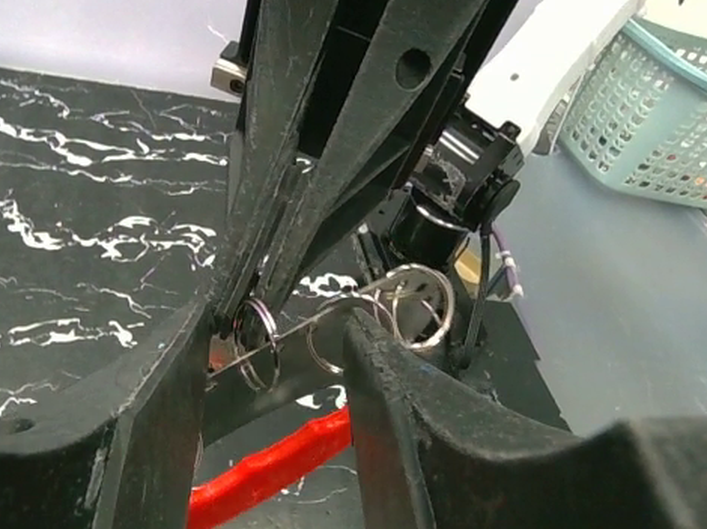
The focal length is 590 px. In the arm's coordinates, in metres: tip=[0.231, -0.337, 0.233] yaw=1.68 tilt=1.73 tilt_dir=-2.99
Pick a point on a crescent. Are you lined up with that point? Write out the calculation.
Crescent: pixel (260, 483)
Going straight down, the gripper lands at: (272, 322)
Error right in the image ≈ 0.013 m, after correcting for the viewing angle (in raw pixels, the point is left of the landing spot)
Error up in the image ≈ -0.009 m
Image right, in the arm's axes = (cos(yaw), sin(yaw)) = (cos(1.68), sin(1.68)) = (-0.109, 0.994)
Image up, in the arm's axes = (-sin(yaw), cos(yaw)) = (-0.994, -0.109)
Move = error right × image right + error up × image up = 0.013 × (-0.109, 0.994) + (-0.009) × (-0.994, -0.109) = (0.008, 0.014) m
Target = tip + move = (0.231, -0.337) + (0.008, 0.014) = (0.239, -0.323) m
Distance to move = √(0.008² + 0.014²) = 0.016 m
Lined up (within 0.02 m)? 0.016 < 0.02, so yes
